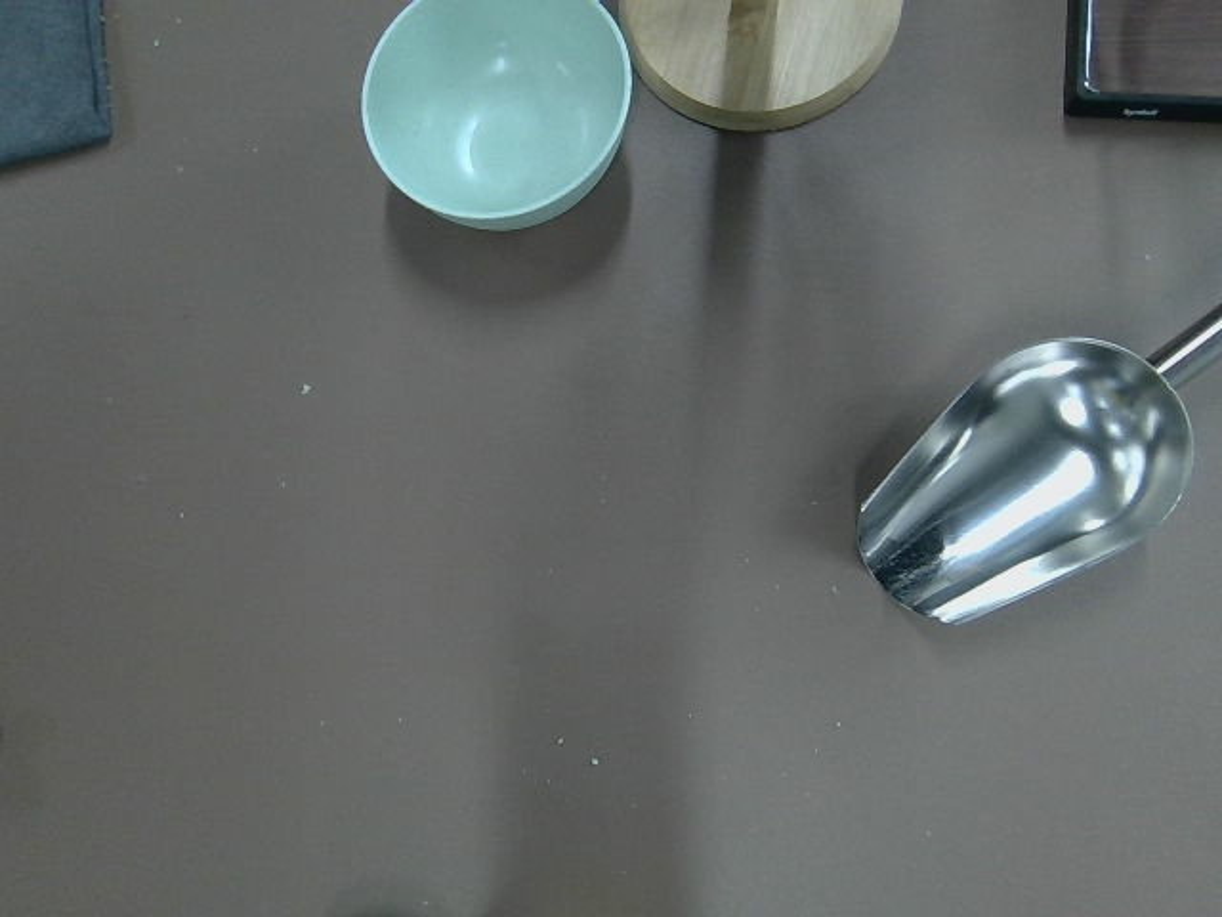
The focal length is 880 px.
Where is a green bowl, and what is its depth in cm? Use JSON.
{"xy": [493, 100], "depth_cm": 48.1}
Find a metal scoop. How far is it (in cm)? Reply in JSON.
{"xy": [1058, 459], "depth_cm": 40.2}
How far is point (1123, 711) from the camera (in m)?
0.405
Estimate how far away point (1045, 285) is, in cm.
44.1
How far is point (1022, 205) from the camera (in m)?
0.449
